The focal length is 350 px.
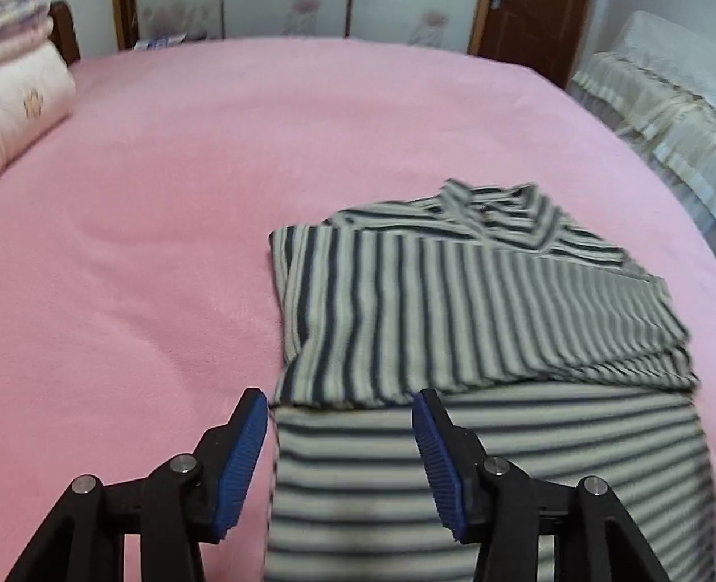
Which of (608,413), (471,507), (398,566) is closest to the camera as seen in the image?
(471,507)

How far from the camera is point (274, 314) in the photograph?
272 millimetres

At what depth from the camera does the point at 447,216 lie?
0.369 metres

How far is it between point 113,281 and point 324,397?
0.231 metres

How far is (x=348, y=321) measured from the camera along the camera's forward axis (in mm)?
262

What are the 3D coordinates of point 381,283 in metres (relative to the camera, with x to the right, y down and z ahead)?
(0.020, -0.007, 0.291)

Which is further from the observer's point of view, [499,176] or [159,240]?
[499,176]

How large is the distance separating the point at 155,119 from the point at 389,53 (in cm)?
83.9

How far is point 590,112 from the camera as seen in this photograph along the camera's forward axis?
1.448 m

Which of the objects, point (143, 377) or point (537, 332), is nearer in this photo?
point (143, 377)

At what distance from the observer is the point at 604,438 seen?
228 mm

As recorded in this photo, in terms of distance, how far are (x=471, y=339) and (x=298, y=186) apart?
25.7 cm

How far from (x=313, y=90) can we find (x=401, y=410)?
0.653m

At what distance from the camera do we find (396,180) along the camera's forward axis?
16.71 inches

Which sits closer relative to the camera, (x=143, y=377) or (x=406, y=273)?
(x=143, y=377)

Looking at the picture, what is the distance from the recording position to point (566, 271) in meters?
0.371

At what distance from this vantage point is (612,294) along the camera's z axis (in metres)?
0.325

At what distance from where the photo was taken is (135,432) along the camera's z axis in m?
0.189

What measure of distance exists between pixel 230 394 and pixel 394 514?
13.6 centimetres

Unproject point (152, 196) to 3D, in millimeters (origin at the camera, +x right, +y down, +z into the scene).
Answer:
(-247, -117, 363)

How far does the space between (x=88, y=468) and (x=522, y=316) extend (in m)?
0.394

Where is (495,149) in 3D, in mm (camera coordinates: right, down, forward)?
(238, -244, 535)

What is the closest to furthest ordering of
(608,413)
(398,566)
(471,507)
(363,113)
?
(471,507), (398,566), (608,413), (363,113)
